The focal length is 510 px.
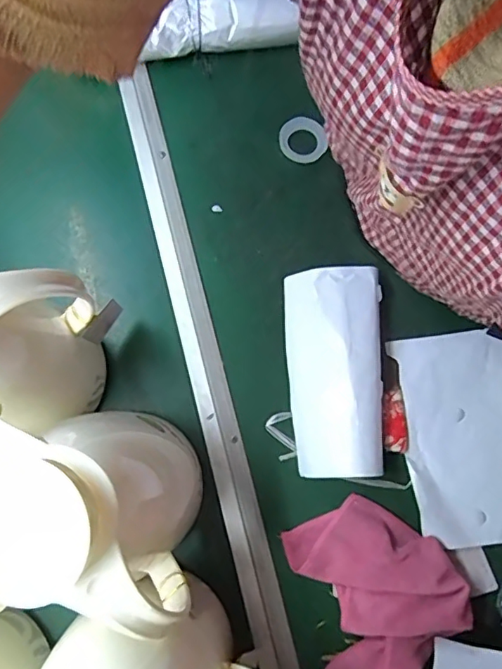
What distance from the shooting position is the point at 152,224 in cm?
61.8

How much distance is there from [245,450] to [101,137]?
1.371ft

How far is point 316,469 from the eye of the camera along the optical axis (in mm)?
541

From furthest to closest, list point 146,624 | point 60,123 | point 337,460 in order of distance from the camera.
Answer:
point 60,123 > point 337,460 > point 146,624

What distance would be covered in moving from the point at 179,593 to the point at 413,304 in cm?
39.7

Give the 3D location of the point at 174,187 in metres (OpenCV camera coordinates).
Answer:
(-0.096, -0.183, 0.635)

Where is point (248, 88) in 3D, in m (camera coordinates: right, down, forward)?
(-0.003, -0.319, 0.661)

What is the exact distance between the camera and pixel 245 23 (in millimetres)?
640

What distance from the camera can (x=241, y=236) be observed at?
24.60 inches

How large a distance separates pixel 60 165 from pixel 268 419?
394mm

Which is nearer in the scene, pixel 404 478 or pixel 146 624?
pixel 146 624

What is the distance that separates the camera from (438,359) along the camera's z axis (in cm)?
58.2

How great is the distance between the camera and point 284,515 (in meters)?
0.559

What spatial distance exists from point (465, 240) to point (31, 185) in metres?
0.499

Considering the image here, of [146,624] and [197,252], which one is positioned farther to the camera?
[197,252]

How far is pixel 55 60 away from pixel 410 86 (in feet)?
0.687

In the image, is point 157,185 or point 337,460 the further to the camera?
point 157,185

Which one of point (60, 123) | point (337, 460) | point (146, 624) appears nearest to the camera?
point (146, 624)

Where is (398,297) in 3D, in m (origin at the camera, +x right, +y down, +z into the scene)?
(0.174, -0.044, 0.602)

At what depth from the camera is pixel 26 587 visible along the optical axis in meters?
0.308

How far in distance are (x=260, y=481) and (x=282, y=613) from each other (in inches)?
5.40

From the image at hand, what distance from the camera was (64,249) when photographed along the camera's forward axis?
0.622 metres

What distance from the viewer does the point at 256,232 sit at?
0.626 meters
